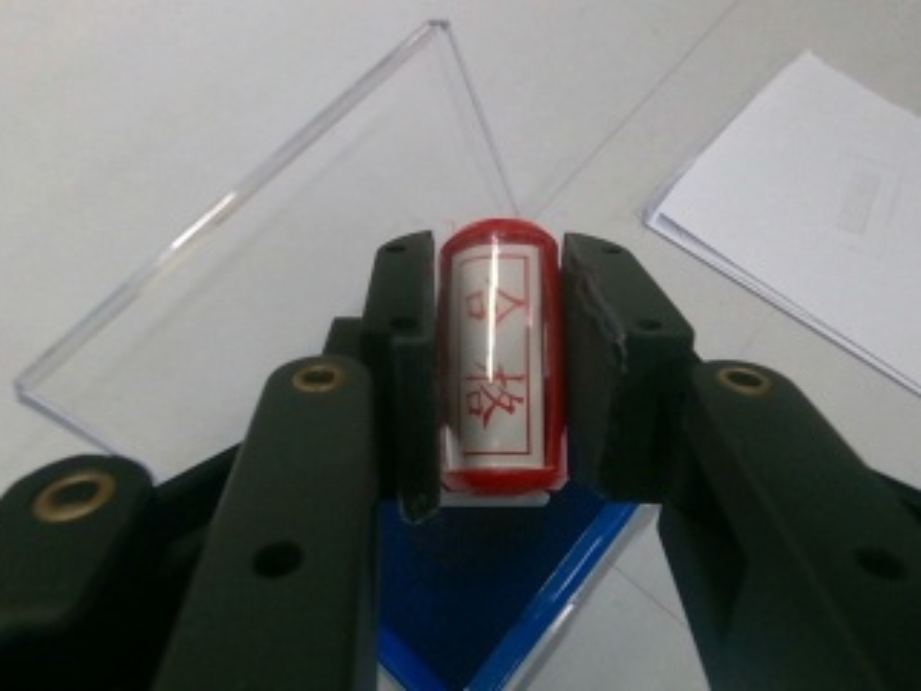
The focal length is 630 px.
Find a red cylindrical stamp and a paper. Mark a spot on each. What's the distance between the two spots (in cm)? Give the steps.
Red cylindrical stamp: pixel (499, 297), depth ≈ 10.6 cm
Paper: pixel (893, 234), depth ≈ 23.0 cm
Gap across the image ≈ 15.9 cm
Depth gap = 23.0 − 10.6 = 12.4 cm
Distance = √(gap across the image² + depth gap²) = √(15.9² + 12.4²) = 20.2 cm
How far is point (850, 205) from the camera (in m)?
0.24
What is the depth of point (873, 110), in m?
0.25
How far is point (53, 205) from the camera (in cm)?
26.3
